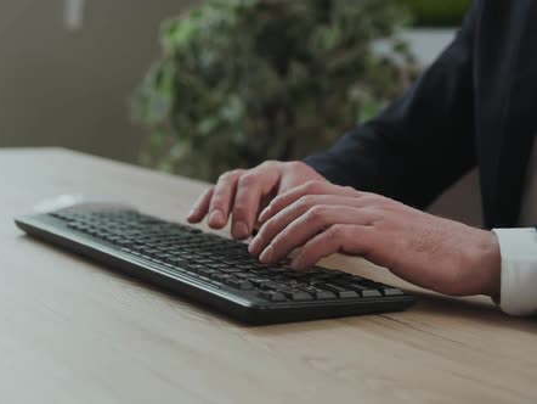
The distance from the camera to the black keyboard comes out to 1.24m.
